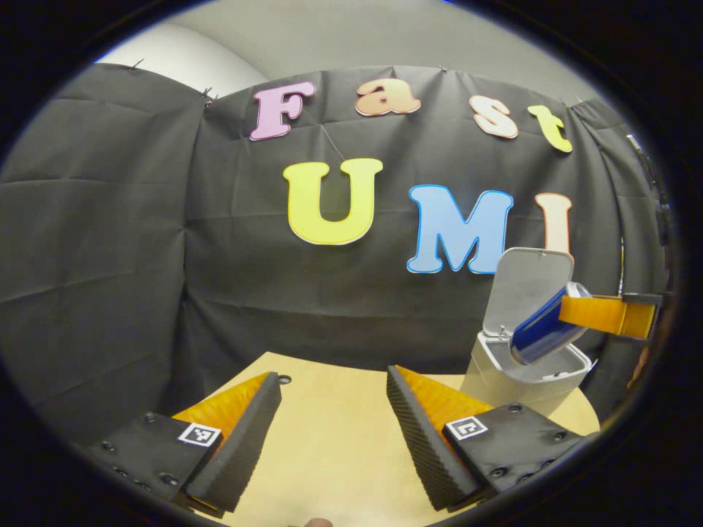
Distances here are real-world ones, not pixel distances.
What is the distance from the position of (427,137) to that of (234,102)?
959 millimetres

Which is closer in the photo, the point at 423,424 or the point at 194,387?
the point at 423,424

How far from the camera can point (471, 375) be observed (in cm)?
40.5

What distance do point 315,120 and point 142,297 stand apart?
109.6 centimetres

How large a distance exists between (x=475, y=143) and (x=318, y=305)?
0.946 m

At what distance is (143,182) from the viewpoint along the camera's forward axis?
594 mm

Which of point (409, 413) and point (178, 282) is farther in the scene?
point (178, 282)

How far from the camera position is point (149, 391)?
1.831 feet

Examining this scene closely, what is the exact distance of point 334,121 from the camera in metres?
0.817

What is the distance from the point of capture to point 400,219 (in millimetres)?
779

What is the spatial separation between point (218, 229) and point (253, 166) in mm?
340

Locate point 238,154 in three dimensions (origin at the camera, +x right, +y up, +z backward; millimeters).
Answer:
(-491, 562, -860)

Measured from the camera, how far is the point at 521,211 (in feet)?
2.294

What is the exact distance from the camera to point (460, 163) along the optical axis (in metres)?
0.738

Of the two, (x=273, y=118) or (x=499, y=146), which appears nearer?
(x=499, y=146)

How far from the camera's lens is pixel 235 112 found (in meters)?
0.827

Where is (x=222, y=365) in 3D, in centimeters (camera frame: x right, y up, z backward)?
(-59.7, -55.4, -89.4)
